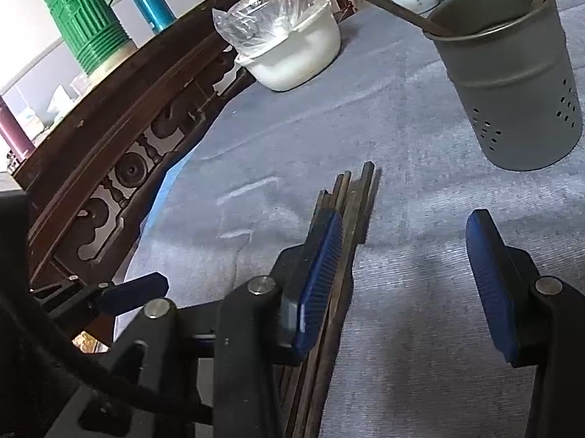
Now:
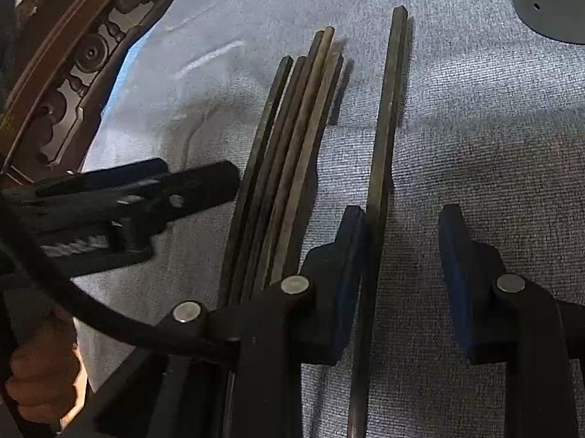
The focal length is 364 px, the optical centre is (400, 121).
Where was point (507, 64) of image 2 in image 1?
[474, 192]
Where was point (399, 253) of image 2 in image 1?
[402, 324]
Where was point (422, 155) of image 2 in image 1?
[415, 260]
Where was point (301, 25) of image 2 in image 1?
[326, 167]
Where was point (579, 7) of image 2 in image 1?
[520, 146]
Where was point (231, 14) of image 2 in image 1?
[264, 152]
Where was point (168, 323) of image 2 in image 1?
on the gripper
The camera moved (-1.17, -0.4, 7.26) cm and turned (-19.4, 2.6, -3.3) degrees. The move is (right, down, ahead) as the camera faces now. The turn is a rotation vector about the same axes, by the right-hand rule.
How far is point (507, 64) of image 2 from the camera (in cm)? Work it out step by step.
Same point in image 1: (474, 192)
Lens distortion: small
Corrected for the turn = (474, 192) rotated by (19.4, -2.6, 3.3) degrees = (456, 71)
Parallax in x = 456 - 507 = -51 px
Pixels from centre = 456 - 400 = 56 px
Depth = (focal length * move right - pixels from centre * move ahead) / parallax = (364 * (-1.17) - 56 * 7.26) / (-51) = (-425.88 - 406.56) / (-51) = -832.44 / (-51) = 16.3 cm
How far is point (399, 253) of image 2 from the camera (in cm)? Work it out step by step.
Same point in image 1: (402, 324)
Lens distortion: too large to triangulate
Depth by eye ≈ 12.9 cm
